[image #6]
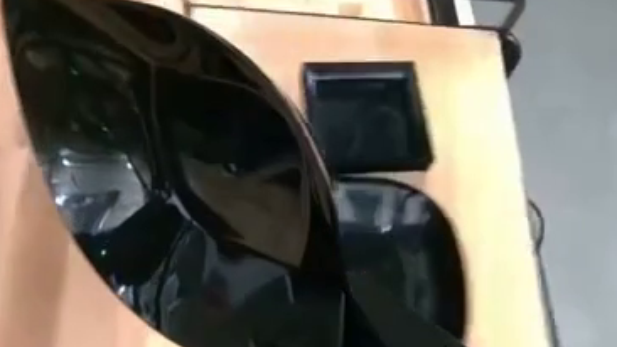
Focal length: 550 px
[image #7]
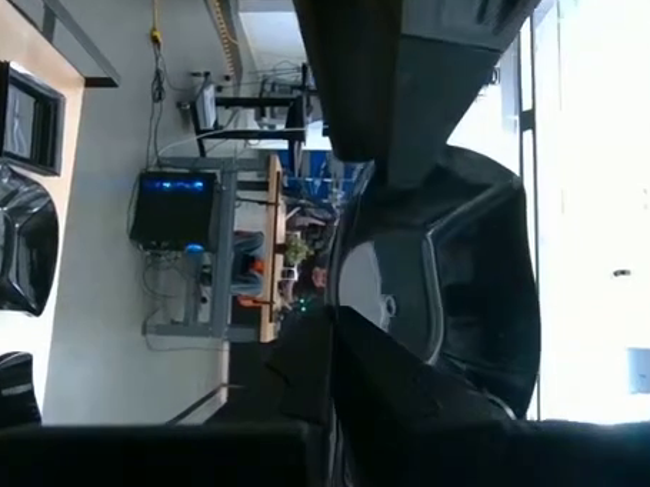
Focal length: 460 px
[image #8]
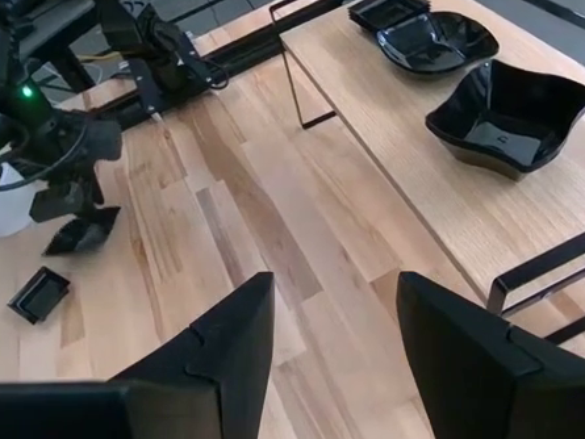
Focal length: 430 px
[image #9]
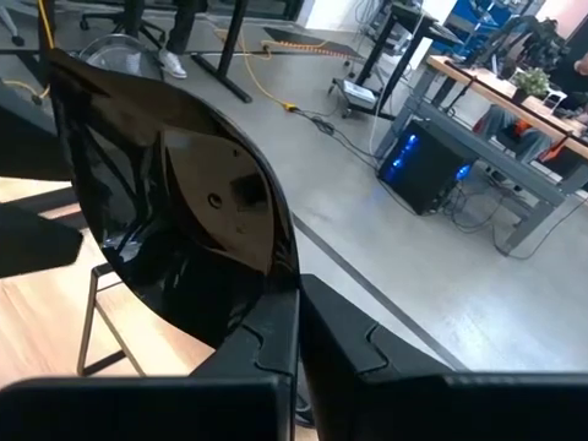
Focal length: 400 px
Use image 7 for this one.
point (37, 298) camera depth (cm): 31.2
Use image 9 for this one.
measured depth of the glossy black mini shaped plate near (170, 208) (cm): 12.2
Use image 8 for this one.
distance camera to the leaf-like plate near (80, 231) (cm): 58.1
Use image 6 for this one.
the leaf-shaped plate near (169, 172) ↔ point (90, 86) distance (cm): 2.6
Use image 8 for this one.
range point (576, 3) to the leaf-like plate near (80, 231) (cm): 236.6
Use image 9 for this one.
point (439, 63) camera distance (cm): 271.8
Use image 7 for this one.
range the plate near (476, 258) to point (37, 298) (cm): 30.6
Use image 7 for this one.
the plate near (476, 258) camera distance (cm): 13.3
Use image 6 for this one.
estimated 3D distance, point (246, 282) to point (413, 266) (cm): 14.5
